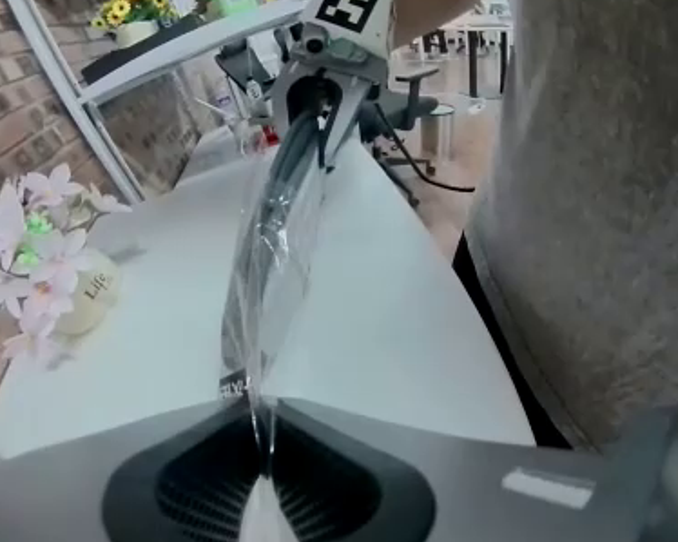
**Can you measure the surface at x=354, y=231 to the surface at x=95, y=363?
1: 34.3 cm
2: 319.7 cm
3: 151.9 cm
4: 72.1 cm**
1

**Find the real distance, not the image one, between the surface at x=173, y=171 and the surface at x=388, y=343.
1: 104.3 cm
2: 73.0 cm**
1

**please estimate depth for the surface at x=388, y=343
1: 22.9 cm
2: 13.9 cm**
1

